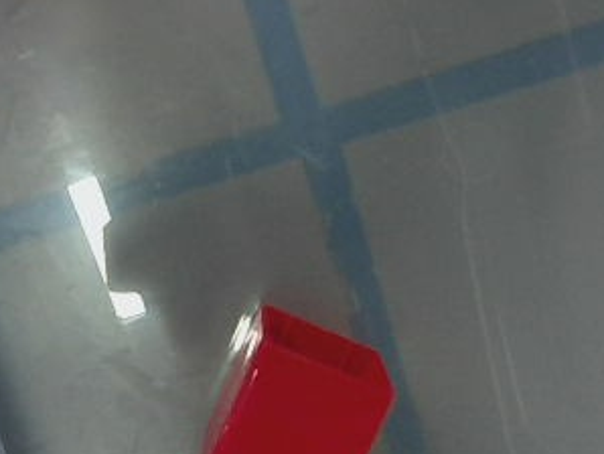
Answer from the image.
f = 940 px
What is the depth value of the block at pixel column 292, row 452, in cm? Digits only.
20.3
